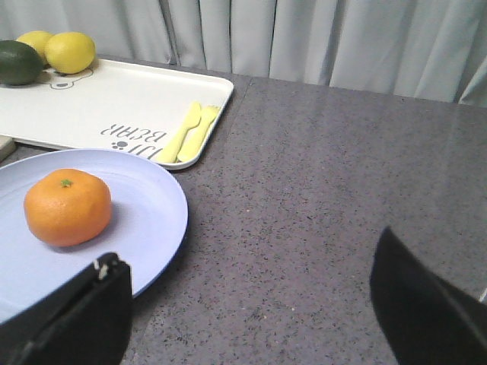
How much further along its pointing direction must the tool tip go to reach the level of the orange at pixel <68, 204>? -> 19.4 cm.
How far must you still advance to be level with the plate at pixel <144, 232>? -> 23.0 cm.
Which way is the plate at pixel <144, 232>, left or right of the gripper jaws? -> Left.
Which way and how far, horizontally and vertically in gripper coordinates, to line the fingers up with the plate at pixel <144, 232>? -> Left by 10.0 cm and down by 11.4 cm.
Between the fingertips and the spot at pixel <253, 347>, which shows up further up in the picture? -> The fingertips.
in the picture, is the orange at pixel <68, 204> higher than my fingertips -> Yes.
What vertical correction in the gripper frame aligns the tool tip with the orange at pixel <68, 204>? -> Down by 6.8 cm.
